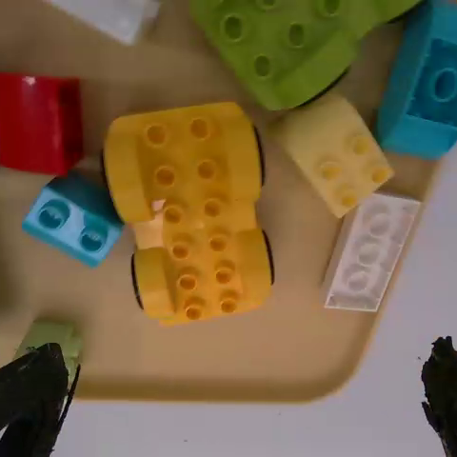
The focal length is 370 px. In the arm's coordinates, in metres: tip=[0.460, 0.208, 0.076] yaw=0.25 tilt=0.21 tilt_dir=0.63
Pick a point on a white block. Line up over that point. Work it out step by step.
White block: pixel (373, 235)
Going straight down, the gripper lands at: (213, 252)
Error right in the picture: about 0.082 m
Error up in the picture: about -0.003 m
Picture right, in the arm's axes = (cos(yaw), sin(yaw)) = (cos(0.25), sin(0.25)) = (0.969, 0.247)
Picture up, in the arm's axes = (-sin(yaw), cos(yaw)) = (-0.247, 0.969)
Move = error right * picture right + error up * picture up = 0.082 * (0.969, 0.247) + (-0.003) * (-0.247, 0.969) = (0.080, 0.017) m
Target = tip + move = (0.460, 0.208) + (0.080, 0.017) = (0.540, 0.225) m
Length of the move = sqrt(0.080^2 + 0.017^2) = 0.082 m
Lined up already (within 0.02 m)? 0.082 >= 0.02, so no
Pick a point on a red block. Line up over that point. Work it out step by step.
Red block: pixel (35, 123)
Going straight down, the gripper lands at: (213, 252)
Error right in the picture: about -0.061 m
Error up in the picture: about 0.055 m
Picture right, in the arm's axes = (cos(yaw), sin(yaw)) = (cos(0.25), sin(0.25)) = (0.969, 0.247)
Picture up, in the arm's axes = (-sin(yaw), cos(yaw)) = (-0.247, 0.969)
Move = error right * picture right + error up * picture up = -0.061 * (0.969, 0.247) + 0.055 * (-0.247, 0.969) = (-0.073, 0.038) m
Target = tip + move = (0.460, 0.208) + (-0.073, 0.038) = (0.387, 0.246) m
Length of the move = sqrt((-0.073)^2 + 0.038^2) = 0.082 m
Lined up already (within 0.02 m)? 0.082 >= 0.02, so no
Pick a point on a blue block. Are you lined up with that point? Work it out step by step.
Blue block: pixel (447, 51)
Going straight down, the gripper lands at: (213, 252)
Error right in the picture: about 0.096 m
Error up in the picture: about 0.079 m
Picture right, in the arm's axes = (cos(yaw), sin(yaw)) = (cos(0.25), sin(0.25)) = (0.969, 0.247)
Picture up, in the arm's axes = (-sin(yaw), cos(yaw)) = (-0.247, 0.969)
Move = error right * picture right + error up * picture up = 0.096 * (0.969, 0.247) + 0.079 * (-0.247, 0.969) = (0.074, 0.100) m
Target = tip + move = (0.460, 0.208) + (0.074, 0.100) = (0.534, 0.308) m
Length of the move = sqrt(0.074^2 + 0.100^2) = 0.124 m
Lined up (within 0.02 m)? 0.124 >= 0.02, so no
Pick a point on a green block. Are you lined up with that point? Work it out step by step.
Green block: pixel (288, 48)
Going straight down, the gripper lands at: (213, 252)
Error right in the picture: about 0.030 m
Error up in the picture: about 0.079 m
Picture right, in the arm's axes = (cos(yaw), sin(yaw)) = (cos(0.25), sin(0.25)) = (0.969, 0.247)
Picture up, in the arm's axes = (-sin(yaw), cos(yaw)) = (-0.247, 0.969)
Move = error right * picture right + error up * picture up = 0.030 * (0.969, 0.247) + 0.079 * (-0.247, 0.969) = (0.010, 0.084) m
Target = tip + move = (0.460, 0.208) + (0.010, 0.084) = (0.470, 0.292) m
Length of the move = sqrt(0.010^2 + 0.084^2) = 0.085 m
Lined up (within 0.02 m)? 0.085 >= 0.02, so no
